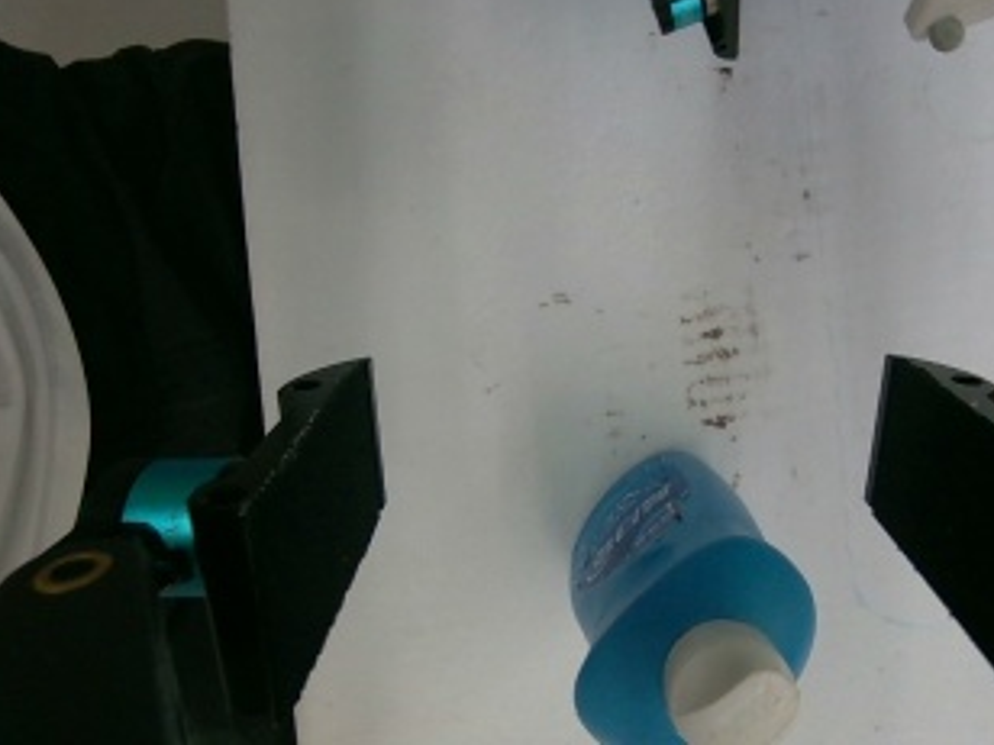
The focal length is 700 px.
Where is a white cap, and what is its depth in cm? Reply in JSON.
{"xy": [734, 695], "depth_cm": 16.6}
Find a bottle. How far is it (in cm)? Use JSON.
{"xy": [689, 611], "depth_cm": 20.0}
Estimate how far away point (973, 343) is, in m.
0.360
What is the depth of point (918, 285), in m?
0.361
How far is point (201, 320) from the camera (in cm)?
36.9
